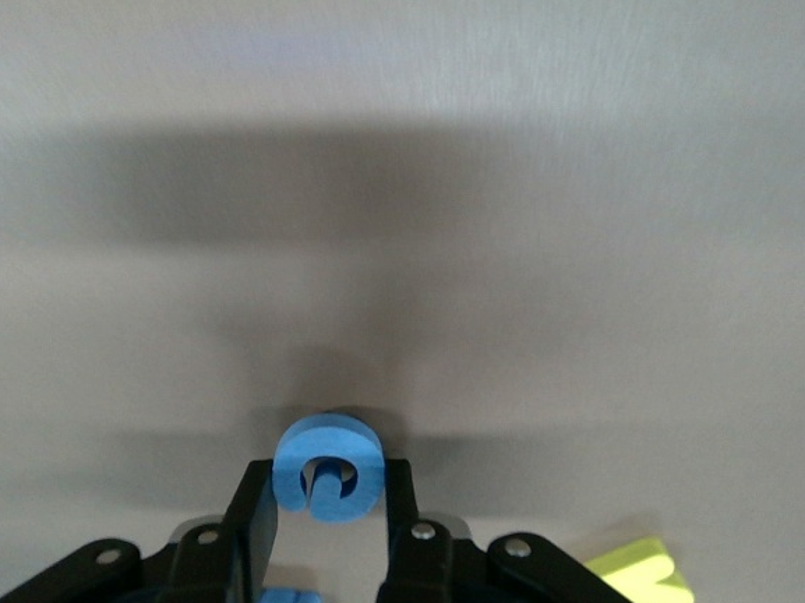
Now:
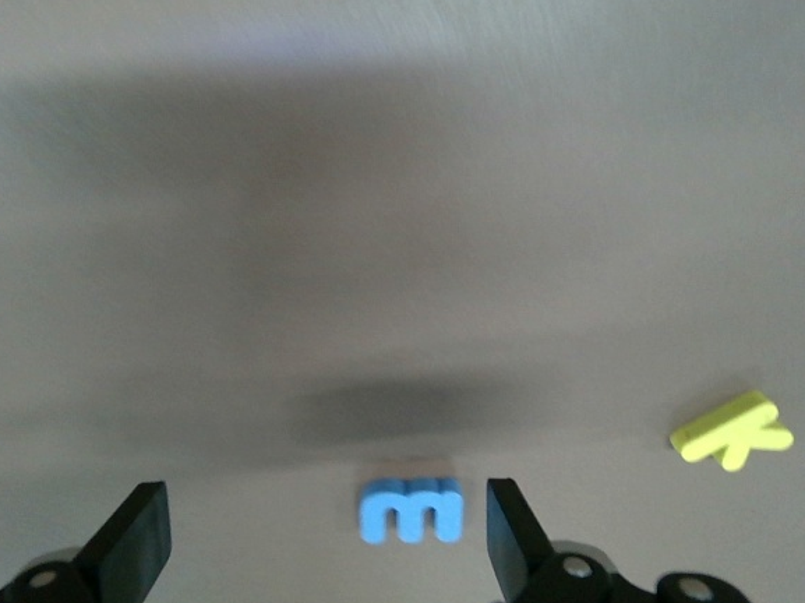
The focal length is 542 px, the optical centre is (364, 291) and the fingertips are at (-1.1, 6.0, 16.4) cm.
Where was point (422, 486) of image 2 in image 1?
[277, 599]
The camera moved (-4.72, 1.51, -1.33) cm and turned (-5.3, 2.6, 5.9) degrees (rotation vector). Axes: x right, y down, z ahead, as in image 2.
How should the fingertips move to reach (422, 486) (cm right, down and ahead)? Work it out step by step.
In image 1: (277, 599)
Lens distortion: small
Corrected for the turn = (277, 599) rotated by (5.3, -2.6, -5.9) degrees = (285, 546)
Parallax in x = 285 - 422 = -137 px
Pixels from centre = 285 - 364 = -79 px
Depth = (focal length * move right - pixels from centre * move ahead) / parallax = (542 * (-4.72) - (-79) * (-1.33)) / (-137) = (-2558.24 - 105.07) / (-137) = -2663.31 / (-137) = 19.4 cm
Right of the camera = (x - centre x) * depth / focal length = (422 - 364) * 19.4 / 542 = 2.1 cm
Down from the camera = (y - centre y) * depth / focal length = (486 - 291) * 19.4 / 542 = 7.0 cm
From the fingertips = (right, down, depth) - fingertips = (2.1, 7.0, 19.4) - (-1.1, 6.0, 16.4) = (3.2, 1.0, 3.0) cm
Is that point where the fingertips would close? no
